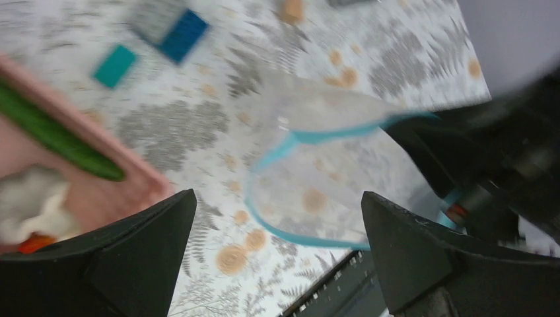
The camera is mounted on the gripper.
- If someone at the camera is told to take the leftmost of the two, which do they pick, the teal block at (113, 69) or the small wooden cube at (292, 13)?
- The teal block.
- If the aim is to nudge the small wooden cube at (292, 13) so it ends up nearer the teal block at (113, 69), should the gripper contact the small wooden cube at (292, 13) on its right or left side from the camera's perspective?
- Right.
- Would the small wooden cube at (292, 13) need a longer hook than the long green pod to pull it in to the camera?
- Yes.
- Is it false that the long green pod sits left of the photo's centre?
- No.
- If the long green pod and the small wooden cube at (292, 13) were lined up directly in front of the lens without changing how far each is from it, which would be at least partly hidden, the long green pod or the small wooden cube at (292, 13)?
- The small wooden cube.
